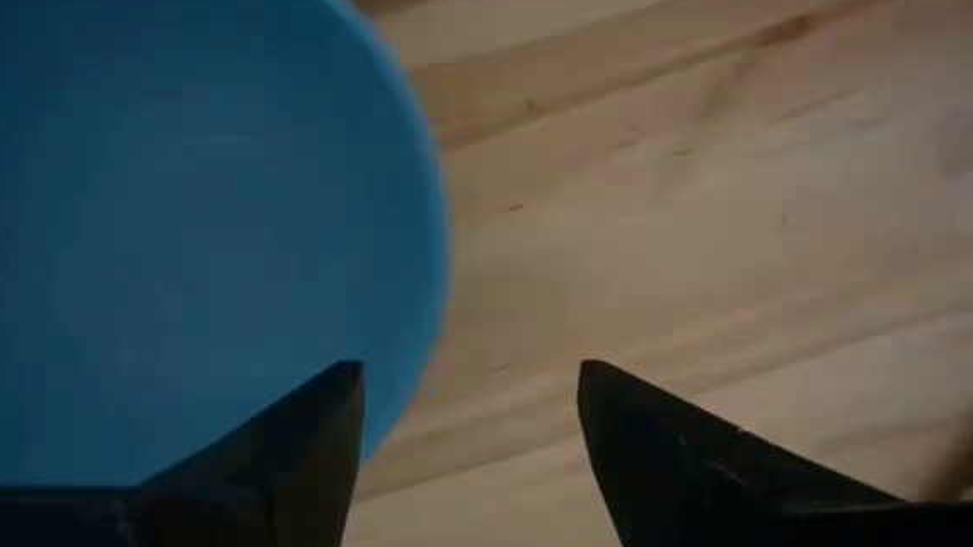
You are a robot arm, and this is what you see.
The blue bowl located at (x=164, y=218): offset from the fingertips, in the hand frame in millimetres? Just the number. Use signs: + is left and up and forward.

+101, +15, +86

